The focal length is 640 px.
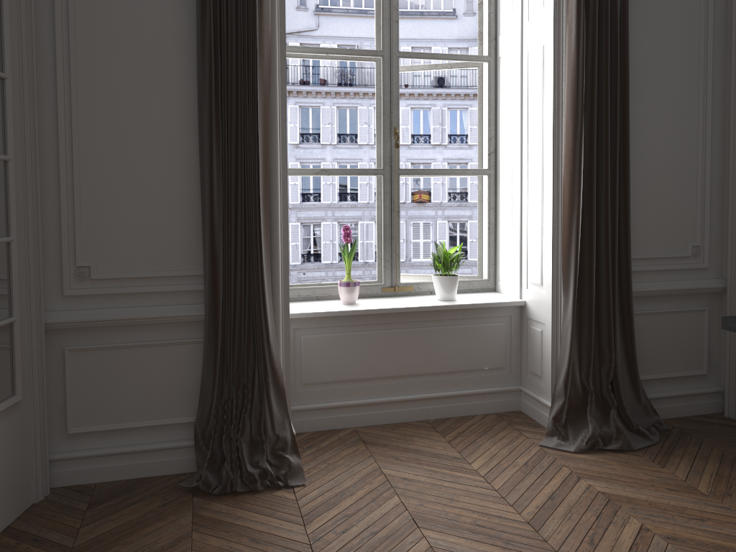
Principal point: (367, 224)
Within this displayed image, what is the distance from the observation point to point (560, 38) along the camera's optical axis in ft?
11.5

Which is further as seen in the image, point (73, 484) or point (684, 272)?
point (684, 272)

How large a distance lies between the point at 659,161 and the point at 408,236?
357 centimetres

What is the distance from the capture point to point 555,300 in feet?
11.7

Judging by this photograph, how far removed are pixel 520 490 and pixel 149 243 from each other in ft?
6.77

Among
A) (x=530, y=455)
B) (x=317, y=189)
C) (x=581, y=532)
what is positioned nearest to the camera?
(x=581, y=532)

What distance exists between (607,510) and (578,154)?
176 cm

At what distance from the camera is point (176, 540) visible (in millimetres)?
2479

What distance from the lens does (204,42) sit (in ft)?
9.74

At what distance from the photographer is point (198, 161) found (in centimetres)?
307

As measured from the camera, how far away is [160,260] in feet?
9.99

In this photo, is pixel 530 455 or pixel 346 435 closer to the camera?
pixel 530 455

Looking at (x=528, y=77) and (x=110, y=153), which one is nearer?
(x=110, y=153)

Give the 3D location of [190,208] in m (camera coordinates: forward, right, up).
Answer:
(3.07, -0.86, 0.08)

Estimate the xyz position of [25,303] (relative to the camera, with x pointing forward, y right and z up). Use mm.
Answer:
(2736, -1475, -341)

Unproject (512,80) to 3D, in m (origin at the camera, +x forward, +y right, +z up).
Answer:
(3.96, 0.90, 0.90)

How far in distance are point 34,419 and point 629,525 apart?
255cm

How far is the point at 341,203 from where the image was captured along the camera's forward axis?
22.6ft

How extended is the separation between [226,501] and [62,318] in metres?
1.11

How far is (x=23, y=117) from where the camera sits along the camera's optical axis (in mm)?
2710

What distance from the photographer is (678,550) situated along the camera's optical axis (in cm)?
239

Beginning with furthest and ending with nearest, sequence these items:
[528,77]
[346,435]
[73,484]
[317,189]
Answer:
1. [317,189]
2. [528,77]
3. [346,435]
4. [73,484]

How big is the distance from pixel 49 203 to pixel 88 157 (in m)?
0.27
